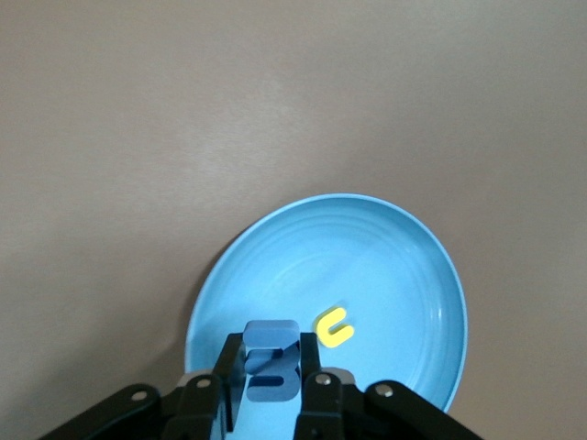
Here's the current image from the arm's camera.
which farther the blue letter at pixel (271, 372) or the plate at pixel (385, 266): plate
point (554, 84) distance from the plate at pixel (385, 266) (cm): 24
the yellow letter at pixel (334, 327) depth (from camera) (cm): 24
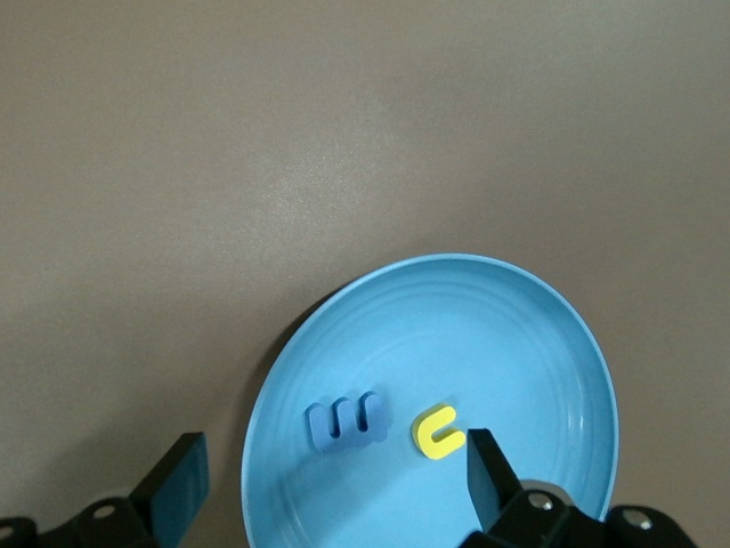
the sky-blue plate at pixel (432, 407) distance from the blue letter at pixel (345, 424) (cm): 5
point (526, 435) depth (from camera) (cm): 24
